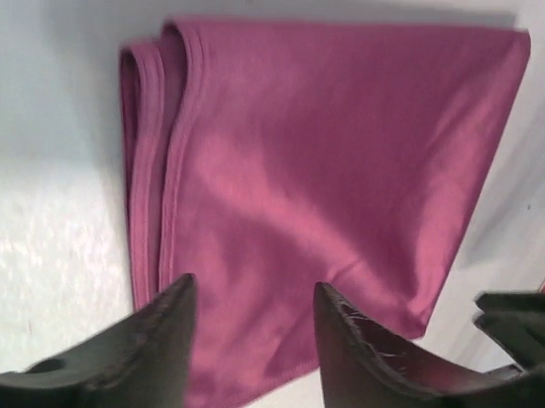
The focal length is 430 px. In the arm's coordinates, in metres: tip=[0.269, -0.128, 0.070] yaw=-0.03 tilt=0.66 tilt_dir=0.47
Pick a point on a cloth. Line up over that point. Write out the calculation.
Cloth: at (312, 129)
Going straight down, the gripper lands at: (181, 221)
Error right in the image ≈ 0.068 m
Error up in the image ≈ 0.029 m
Image right, in the arm's axes = (cos(yaw), sin(yaw)) = (cos(-0.03), sin(-0.03)) = (1.000, -0.030)
Image up, in the arm's axes = (-sin(yaw), cos(yaw)) = (0.030, 1.000)
Move = error right × image right + error up × image up = 0.068 × (1.000, -0.030) + 0.029 × (0.030, 1.000) = (0.069, 0.027) m
Target = tip + move = (0.269, -0.128) + (0.069, 0.027) = (0.338, -0.101) m
Distance to move = √(0.069² + 0.027²) = 0.074 m
Lined up before moving (within 0.02 m)? 0.074 ≥ 0.02, so no
